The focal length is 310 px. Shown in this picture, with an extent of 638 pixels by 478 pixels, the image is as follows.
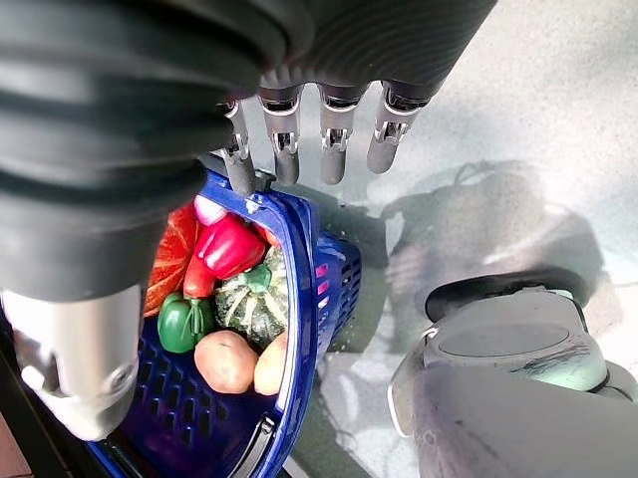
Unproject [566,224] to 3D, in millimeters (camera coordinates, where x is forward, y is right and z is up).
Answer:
(490, 411, 46)

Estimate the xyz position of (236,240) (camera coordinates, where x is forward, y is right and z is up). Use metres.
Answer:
(0.427, -0.090, 0.019)

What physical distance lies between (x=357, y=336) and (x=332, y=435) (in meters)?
0.23

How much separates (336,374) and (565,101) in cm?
62.4

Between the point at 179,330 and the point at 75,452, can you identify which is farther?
the point at 179,330

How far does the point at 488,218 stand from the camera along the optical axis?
1.749 feet

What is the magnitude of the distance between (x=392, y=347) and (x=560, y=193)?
37.8cm

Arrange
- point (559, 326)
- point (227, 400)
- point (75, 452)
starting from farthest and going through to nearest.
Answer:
point (227, 400)
point (75, 452)
point (559, 326)

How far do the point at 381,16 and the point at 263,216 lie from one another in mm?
196

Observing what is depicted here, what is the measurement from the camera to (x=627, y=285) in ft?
1.53

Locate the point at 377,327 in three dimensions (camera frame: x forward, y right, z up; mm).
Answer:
(617, 146, -144)

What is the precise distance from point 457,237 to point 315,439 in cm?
51.3

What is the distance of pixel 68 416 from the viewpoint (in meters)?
0.07

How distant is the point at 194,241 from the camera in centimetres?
46.6

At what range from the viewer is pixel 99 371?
0.07 metres

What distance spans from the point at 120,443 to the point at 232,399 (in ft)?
0.44

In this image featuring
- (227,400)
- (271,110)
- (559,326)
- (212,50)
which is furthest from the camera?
(227,400)

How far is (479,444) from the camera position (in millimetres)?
115

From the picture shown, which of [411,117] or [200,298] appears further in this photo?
[200,298]

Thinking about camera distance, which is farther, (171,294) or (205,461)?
(171,294)

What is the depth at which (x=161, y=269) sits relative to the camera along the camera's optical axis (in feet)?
1.47

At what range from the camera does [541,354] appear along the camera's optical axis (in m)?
0.18

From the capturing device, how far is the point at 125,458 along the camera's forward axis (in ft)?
1.06
